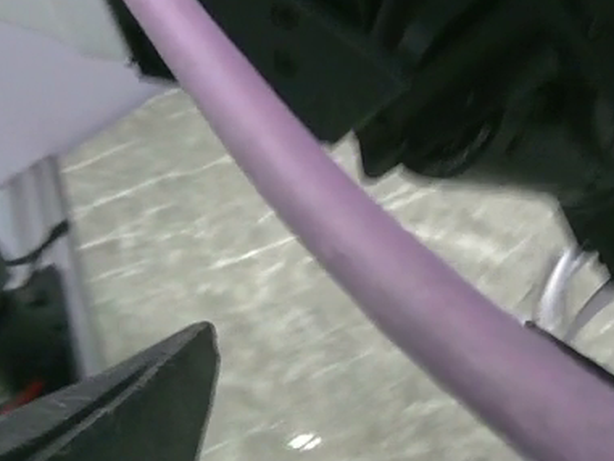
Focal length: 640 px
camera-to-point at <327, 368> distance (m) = 0.453
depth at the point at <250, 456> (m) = 0.437
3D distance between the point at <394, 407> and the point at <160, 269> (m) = 0.275
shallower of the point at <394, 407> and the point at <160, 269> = point at <394, 407>
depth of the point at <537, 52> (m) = 0.143
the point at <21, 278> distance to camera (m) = 0.653
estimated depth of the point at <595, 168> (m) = 0.178
